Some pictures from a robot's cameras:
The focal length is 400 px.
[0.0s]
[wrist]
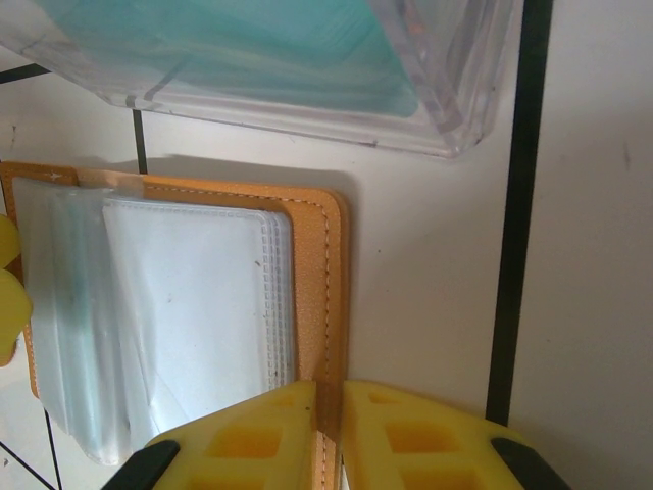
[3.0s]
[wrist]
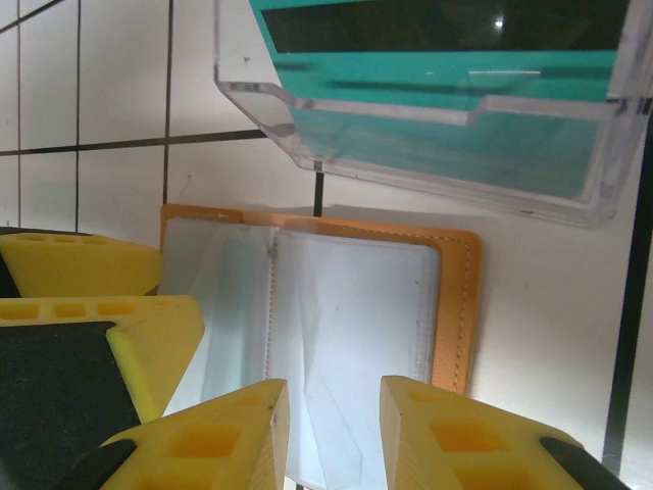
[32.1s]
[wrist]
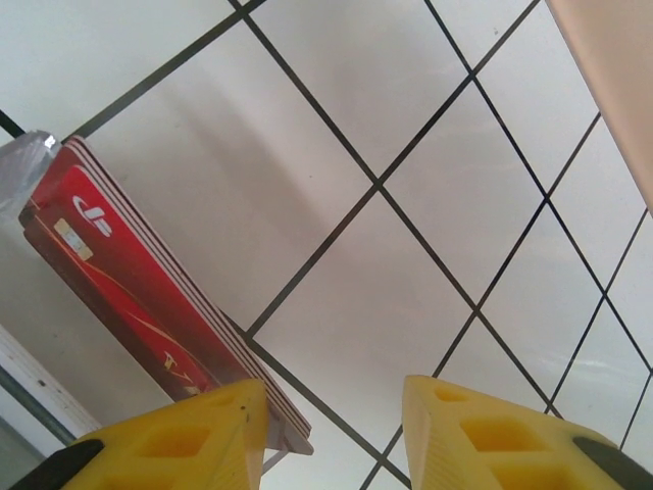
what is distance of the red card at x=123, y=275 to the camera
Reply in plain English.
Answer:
That's 9.3 centimeters.
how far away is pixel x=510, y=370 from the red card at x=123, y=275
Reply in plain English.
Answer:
Around 23.9 centimeters.
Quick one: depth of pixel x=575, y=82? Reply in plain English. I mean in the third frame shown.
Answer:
It's 29.1 centimeters away.
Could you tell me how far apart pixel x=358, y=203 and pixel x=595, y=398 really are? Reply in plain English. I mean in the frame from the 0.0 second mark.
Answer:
roughly 5.2 centimeters
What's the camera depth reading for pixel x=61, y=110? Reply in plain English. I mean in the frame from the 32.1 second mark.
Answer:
It's 14.1 centimeters away.
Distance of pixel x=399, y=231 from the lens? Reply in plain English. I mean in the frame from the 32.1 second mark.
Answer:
Estimated at 21.3 centimeters.
